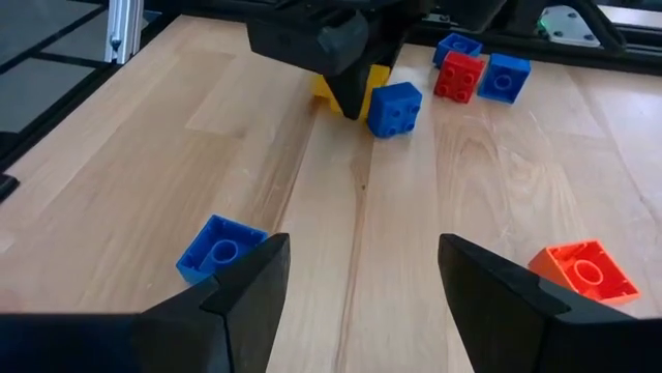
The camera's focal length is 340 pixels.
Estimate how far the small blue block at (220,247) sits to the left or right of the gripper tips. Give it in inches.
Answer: 2.6 inches to the left
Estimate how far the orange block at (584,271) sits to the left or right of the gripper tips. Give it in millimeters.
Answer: 117 millimeters to the right
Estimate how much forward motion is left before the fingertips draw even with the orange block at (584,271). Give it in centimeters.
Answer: Around 4.7 centimeters
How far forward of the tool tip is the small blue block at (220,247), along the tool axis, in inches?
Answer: Around 1.9 inches
